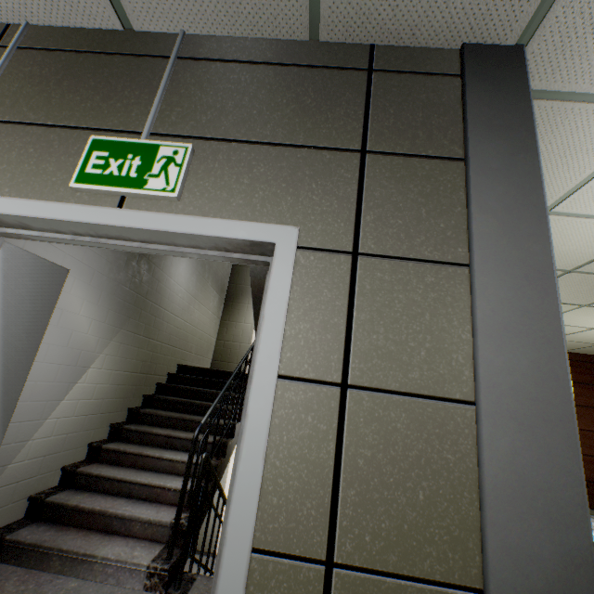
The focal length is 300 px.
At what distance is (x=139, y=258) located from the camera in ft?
12.8

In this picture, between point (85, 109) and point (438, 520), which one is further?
point (85, 109)

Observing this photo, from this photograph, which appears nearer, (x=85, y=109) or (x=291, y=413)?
(x=291, y=413)

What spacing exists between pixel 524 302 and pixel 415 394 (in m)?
0.52

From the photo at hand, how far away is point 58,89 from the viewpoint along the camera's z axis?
4.88ft

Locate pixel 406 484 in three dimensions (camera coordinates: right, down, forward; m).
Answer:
(0.34, 0.58, 0.92)

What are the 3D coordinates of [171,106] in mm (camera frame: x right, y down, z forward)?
(-605, -918, 1429)

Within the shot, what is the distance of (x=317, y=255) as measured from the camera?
116cm

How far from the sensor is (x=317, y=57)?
59.1 inches

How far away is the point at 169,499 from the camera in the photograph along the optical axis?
9.62 feet

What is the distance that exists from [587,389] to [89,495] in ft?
30.9

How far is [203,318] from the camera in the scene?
638cm

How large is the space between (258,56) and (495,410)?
1881 millimetres

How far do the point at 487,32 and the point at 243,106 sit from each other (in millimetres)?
1205

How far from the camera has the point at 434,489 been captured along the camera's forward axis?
0.91m

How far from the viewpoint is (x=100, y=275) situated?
3242 millimetres

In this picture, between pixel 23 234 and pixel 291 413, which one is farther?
pixel 23 234

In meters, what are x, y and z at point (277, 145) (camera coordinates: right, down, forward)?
(-0.09, -0.68, 1.34)

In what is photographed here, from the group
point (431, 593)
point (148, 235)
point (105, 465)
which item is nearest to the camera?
point (431, 593)

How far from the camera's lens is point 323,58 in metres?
1.49

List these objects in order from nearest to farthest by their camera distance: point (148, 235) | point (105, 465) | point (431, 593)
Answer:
point (431, 593)
point (148, 235)
point (105, 465)

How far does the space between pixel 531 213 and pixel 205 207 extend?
1302 mm

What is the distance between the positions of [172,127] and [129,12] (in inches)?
28.9
